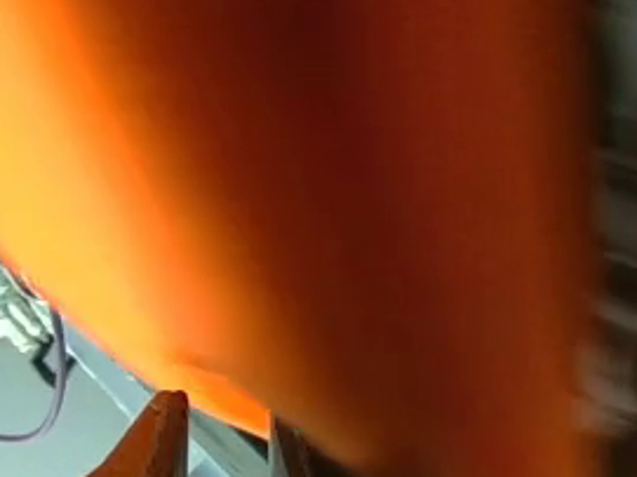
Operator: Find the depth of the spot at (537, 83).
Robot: 0.078 m
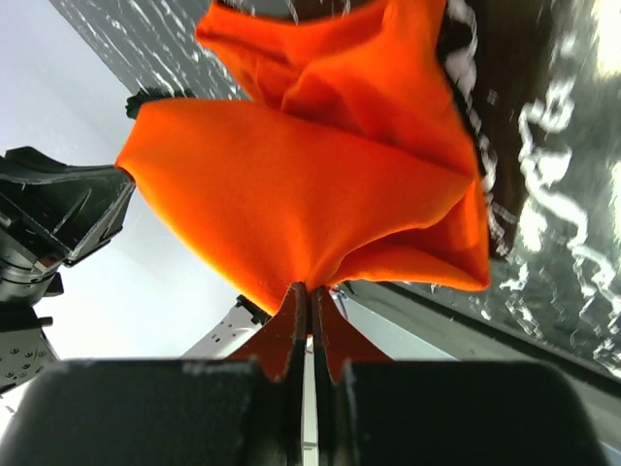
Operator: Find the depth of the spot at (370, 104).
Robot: 0.200 m
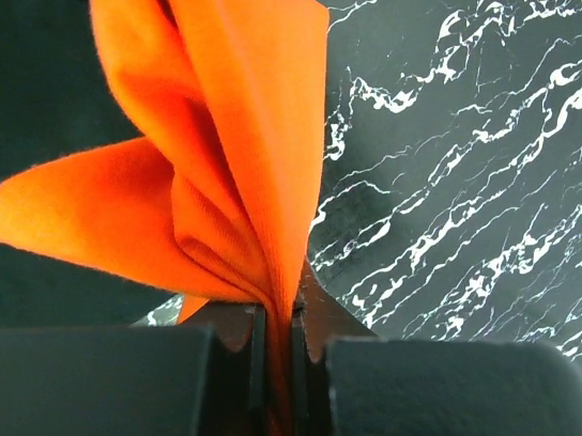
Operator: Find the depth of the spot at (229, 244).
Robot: 0.102 m
